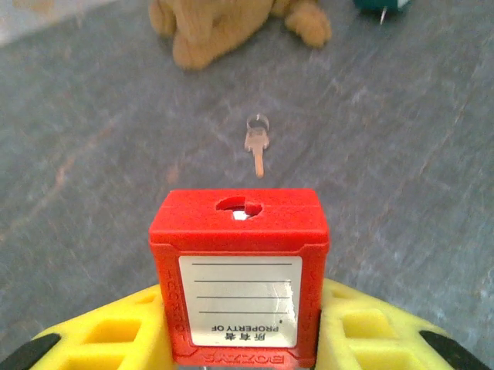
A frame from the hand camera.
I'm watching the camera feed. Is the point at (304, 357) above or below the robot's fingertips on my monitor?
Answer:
Below
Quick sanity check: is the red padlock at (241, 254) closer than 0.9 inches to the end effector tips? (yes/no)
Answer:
No
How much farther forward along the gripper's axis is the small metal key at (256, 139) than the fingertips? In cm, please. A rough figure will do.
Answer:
About 21 centimeters
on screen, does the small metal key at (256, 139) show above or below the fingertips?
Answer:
Above
